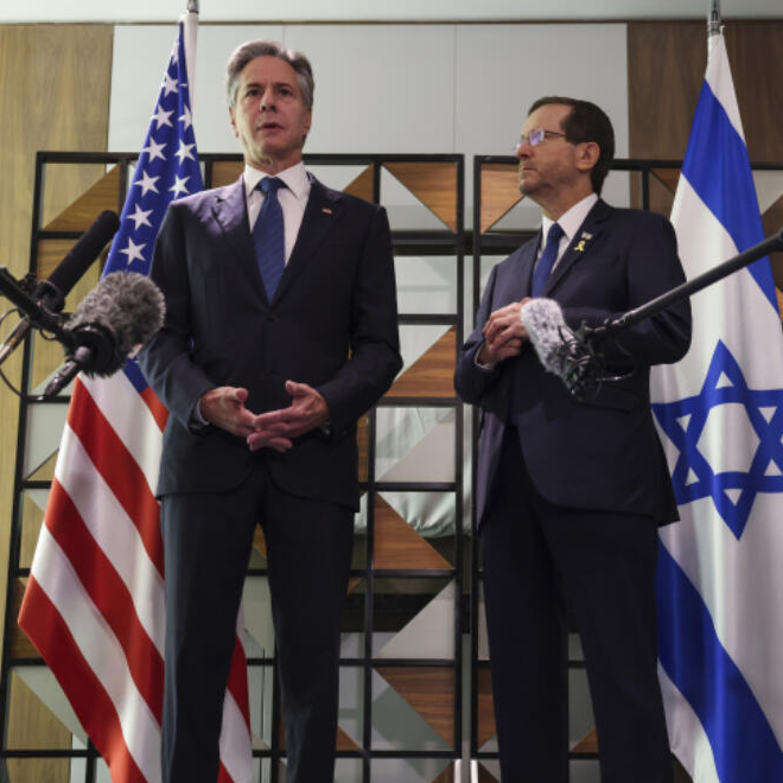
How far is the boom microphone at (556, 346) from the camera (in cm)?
218.4
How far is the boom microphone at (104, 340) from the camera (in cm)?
161.1
